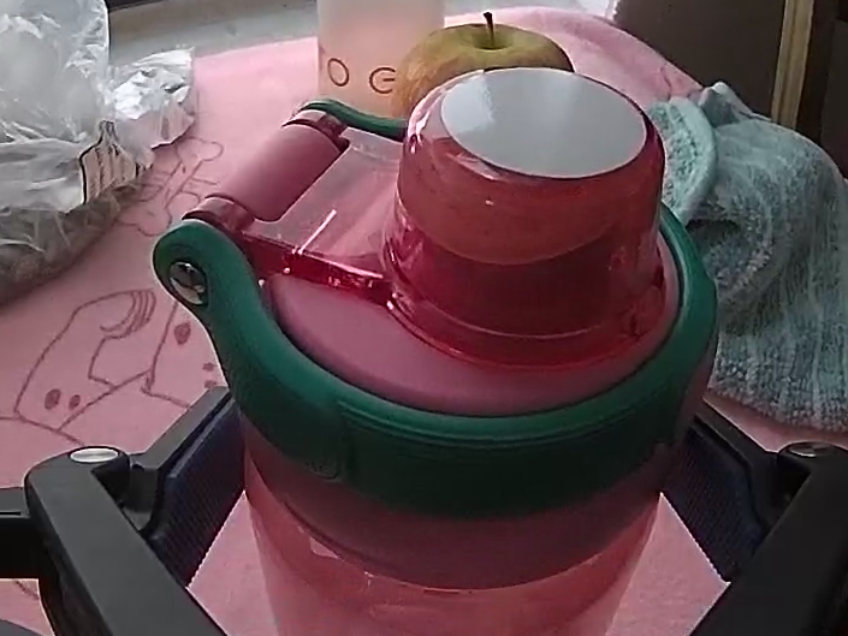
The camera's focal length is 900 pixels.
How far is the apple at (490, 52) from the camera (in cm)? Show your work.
Actual size ≈ 7.3 cm
Edge pixels: (395, 81), (547, 36)
Size in the image = √((547 - 395)² + (81 - 36)²) = 159 px
Depth = focal length · actual size / size in the image = 900 · 7.3 / 159 = 41.3 cm
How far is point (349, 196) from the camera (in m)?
0.119
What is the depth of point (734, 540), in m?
0.103
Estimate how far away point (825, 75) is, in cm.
49.5
